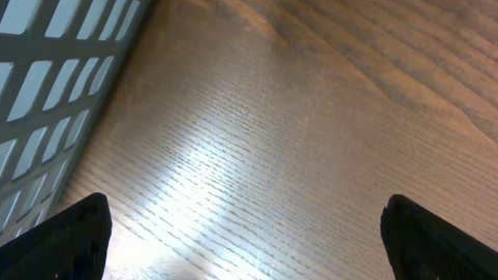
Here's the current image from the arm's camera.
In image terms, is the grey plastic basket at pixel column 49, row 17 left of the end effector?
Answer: yes
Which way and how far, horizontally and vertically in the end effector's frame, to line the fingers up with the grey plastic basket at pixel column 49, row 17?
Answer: You'd move 6.8 cm to the left and 4.5 cm up.
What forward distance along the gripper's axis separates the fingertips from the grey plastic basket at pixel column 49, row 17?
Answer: 4.7 cm ahead.
